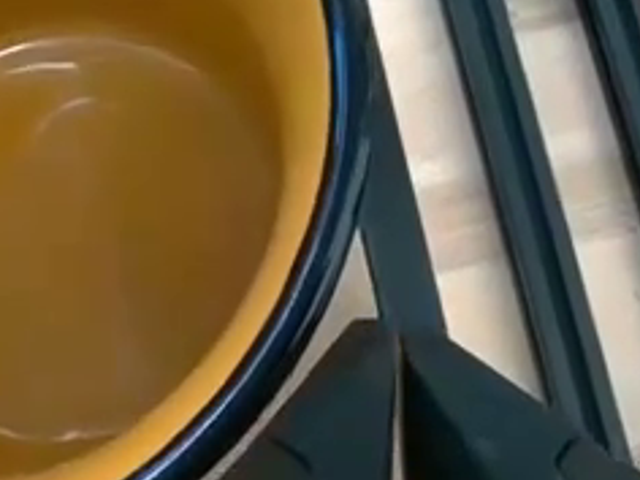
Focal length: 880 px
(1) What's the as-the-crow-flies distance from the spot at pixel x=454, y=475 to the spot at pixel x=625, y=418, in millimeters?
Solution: About 275 mm
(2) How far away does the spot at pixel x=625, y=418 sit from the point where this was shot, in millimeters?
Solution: About 333 mm
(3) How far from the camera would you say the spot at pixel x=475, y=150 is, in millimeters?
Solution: About 349 mm
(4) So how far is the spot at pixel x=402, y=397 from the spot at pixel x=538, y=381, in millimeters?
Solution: About 254 mm
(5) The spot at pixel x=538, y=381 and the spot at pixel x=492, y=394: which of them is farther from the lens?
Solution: The spot at pixel x=538, y=381
